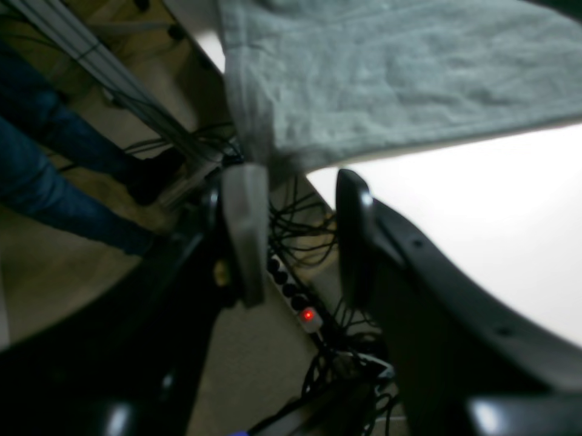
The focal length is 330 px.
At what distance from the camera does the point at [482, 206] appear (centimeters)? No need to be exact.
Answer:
17 cm
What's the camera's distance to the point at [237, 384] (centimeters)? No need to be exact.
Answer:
92 cm
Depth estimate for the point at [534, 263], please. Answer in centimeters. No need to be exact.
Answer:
16 cm
